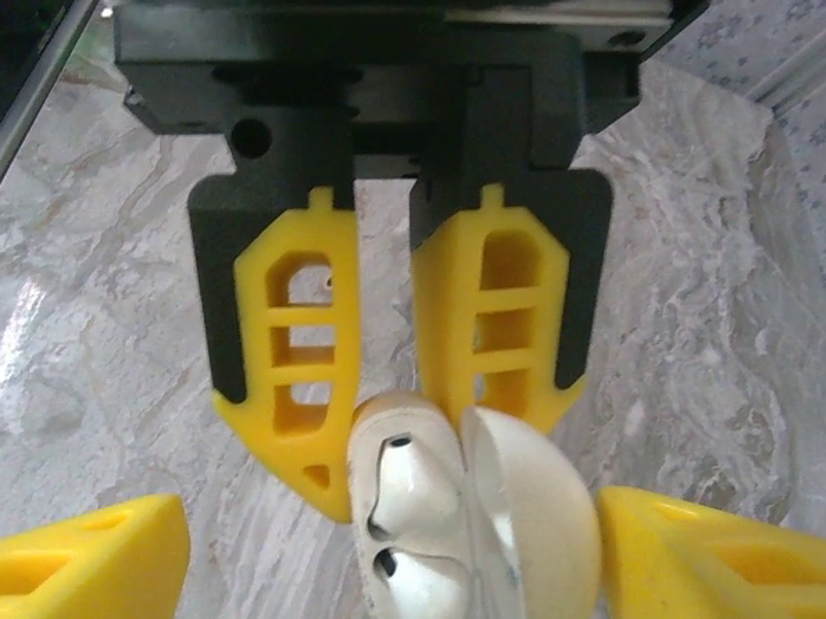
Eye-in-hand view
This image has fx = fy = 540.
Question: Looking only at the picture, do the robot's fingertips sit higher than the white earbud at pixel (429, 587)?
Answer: Yes

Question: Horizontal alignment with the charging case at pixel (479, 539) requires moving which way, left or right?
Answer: Right

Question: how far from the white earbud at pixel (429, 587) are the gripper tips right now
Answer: About 1.3 centimetres

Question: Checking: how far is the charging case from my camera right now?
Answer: About 8.6 centimetres

